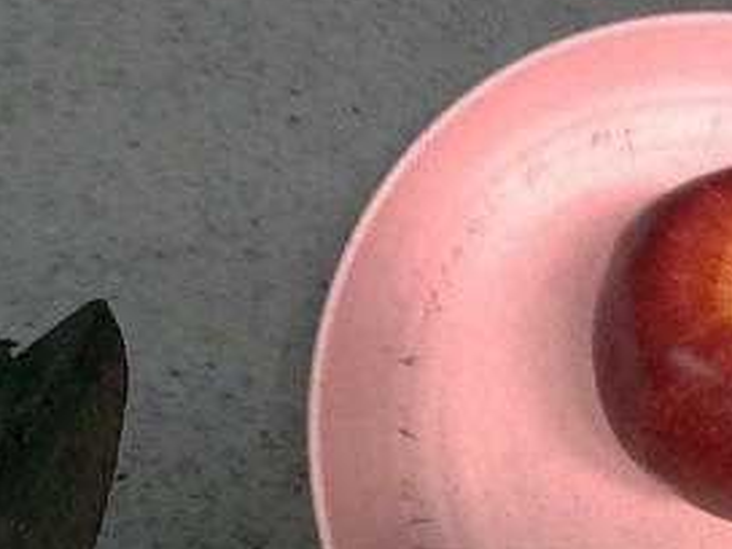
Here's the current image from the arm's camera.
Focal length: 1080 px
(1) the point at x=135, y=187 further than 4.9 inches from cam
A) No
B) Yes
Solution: B)
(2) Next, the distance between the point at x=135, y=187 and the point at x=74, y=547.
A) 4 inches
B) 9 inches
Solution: B)
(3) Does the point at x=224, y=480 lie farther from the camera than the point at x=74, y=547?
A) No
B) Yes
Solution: B)
